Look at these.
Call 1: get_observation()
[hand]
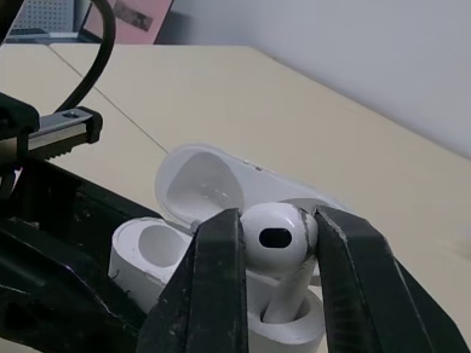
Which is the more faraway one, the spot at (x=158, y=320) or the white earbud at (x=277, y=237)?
the white earbud at (x=277, y=237)
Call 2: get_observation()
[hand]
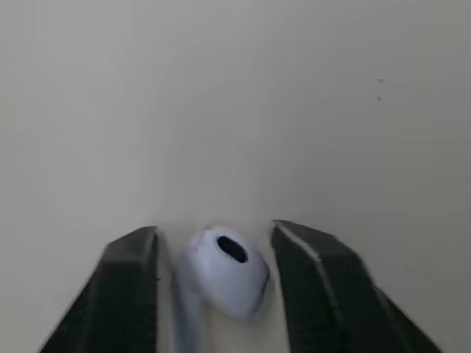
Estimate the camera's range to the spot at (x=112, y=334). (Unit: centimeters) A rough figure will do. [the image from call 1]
approx. 9 cm
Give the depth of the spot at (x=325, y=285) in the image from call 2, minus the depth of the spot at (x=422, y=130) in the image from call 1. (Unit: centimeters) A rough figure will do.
-65 cm
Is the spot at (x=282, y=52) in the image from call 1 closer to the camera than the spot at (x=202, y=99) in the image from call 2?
no
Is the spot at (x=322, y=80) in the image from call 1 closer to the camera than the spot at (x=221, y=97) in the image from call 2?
no
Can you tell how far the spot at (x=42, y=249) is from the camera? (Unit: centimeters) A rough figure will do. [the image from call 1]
approx. 10 cm
